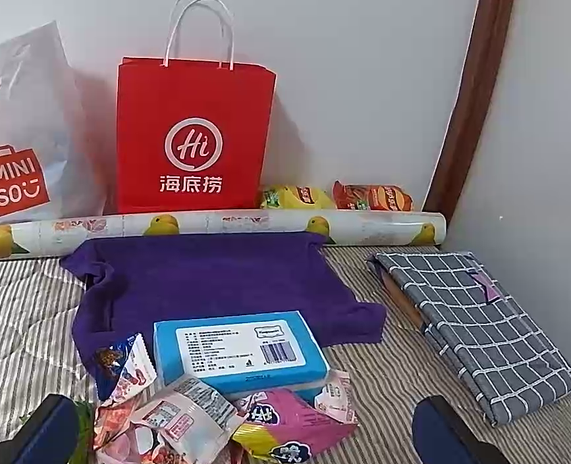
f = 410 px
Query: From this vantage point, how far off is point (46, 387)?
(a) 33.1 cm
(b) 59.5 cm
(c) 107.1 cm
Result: (a)
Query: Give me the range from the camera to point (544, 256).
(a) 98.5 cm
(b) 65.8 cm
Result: (b)
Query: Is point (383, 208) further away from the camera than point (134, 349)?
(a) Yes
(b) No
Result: (a)
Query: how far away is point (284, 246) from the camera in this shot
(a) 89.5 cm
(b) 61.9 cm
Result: (b)
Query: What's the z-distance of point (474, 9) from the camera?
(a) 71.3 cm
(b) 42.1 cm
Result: (a)
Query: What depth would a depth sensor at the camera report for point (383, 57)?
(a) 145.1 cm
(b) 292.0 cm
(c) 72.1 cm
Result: (c)
